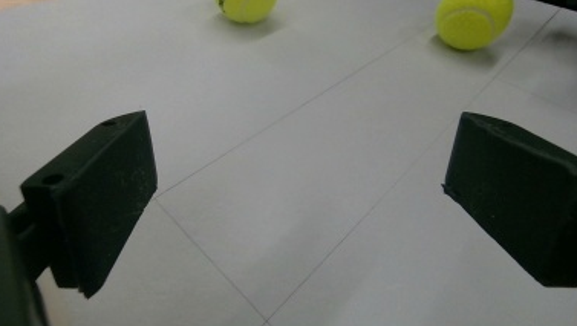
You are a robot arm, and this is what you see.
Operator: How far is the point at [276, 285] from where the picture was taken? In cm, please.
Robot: I'd say 16.3 centimeters.
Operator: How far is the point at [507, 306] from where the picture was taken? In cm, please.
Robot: I'd say 16.8 centimeters.
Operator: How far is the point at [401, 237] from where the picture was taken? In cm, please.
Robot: I'd say 18.9 centimeters.
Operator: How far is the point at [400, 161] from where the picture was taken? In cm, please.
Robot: I'd say 23.0 centimeters.
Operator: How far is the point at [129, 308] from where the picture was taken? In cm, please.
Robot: I'd say 14.7 centimeters.
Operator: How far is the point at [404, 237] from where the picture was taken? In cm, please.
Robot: I'd say 18.9 centimeters.
